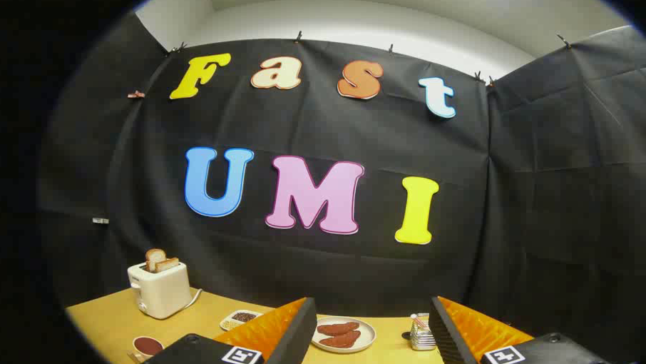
Q: What is the direct line distance between the point at (577, 208) and the small holder near (422, 332)?
A: ~64.6 cm
Q: depth from camera for the white plate near (344, 335)
A: ~50.3 cm
Q: Please report the distance between the lens and the small holder near (422, 332).
A: ~41.7 cm
Q: What is the true 3D distance from the point at (373, 213) to the white plate near (344, 335)?
A: ~49.1 cm
Q: In this picture, how far from the camera is the point at (514, 227)?
A: ~63.9 cm
Q: How much distance separates the camera from the point at (301, 171)?
A: ~86.2 cm
